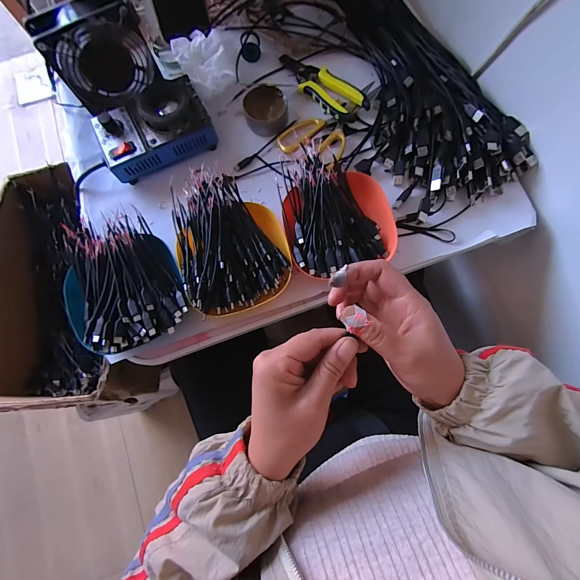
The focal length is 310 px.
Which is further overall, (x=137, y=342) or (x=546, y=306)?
(x=546, y=306)

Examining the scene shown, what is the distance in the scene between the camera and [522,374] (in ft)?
0.744

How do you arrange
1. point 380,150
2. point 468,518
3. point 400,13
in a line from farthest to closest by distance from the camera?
1. point 400,13
2. point 380,150
3. point 468,518

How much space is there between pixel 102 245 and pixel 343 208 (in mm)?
305

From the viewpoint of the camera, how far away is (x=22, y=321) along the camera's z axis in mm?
652

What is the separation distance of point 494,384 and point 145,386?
57.5 cm

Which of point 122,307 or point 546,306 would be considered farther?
point 546,306

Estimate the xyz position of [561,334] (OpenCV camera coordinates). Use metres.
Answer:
(0.412, 0.068, 0.439)

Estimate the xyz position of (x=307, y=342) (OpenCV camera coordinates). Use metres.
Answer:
(0.014, 0.041, 0.231)

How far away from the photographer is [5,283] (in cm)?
63.8

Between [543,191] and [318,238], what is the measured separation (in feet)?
1.025

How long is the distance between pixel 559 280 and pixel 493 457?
326 millimetres

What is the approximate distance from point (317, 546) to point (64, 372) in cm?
62.5

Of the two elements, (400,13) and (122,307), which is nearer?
(122,307)

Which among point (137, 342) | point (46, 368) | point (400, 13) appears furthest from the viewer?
point (46, 368)

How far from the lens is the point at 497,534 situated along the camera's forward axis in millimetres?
171

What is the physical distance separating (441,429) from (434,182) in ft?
1.014

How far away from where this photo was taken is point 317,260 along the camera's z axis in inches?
15.06

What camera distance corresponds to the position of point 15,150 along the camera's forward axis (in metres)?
1.172

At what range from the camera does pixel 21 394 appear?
25.40 inches

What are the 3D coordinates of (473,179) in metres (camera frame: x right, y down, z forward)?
(0.246, -0.146, 0.408)

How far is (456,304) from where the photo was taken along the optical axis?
687 mm

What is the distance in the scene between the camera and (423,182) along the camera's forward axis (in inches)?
16.98
